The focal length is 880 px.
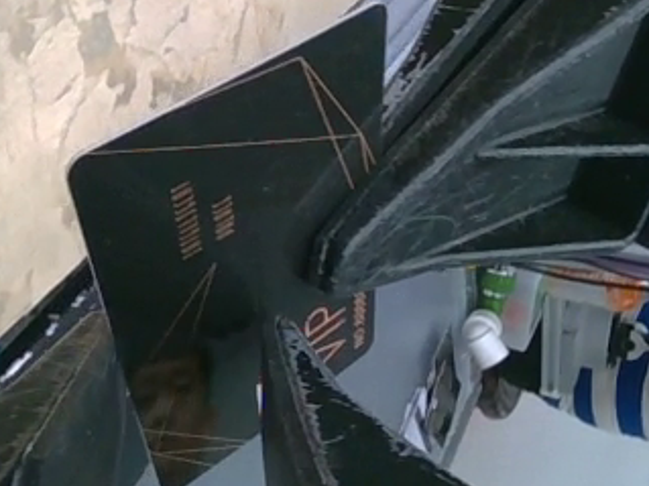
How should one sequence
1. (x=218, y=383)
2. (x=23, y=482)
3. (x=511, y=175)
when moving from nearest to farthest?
(x=23, y=482) → (x=218, y=383) → (x=511, y=175)

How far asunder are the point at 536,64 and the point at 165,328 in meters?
0.075

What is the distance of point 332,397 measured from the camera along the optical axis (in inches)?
4.17

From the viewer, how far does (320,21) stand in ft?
1.871

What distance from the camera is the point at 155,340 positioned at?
132 mm

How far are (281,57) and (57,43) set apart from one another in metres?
0.256

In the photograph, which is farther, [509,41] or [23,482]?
[509,41]

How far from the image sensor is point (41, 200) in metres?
0.353

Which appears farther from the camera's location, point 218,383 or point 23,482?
point 218,383

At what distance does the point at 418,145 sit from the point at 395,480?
0.076 metres

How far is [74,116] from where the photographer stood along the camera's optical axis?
36.2 centimetres

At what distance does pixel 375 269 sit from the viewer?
151 mm

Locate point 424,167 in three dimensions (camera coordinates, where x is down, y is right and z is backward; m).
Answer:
(-0.013, 0.016, -0.146)

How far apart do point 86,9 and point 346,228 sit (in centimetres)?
25.7

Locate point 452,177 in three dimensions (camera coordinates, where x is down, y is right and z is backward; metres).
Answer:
(-0.011, 0.022, -0.153)

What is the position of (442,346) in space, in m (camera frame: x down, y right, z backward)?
(0.106, 0.118, -0.928)

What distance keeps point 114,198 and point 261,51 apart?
40.4cm

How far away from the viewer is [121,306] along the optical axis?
12.4cm

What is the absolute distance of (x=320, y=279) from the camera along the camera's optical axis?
0.147 meters

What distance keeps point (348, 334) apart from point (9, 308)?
22.2cm

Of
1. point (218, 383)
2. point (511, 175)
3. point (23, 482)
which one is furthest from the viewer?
point (511, 175)

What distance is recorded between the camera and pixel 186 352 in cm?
13.9
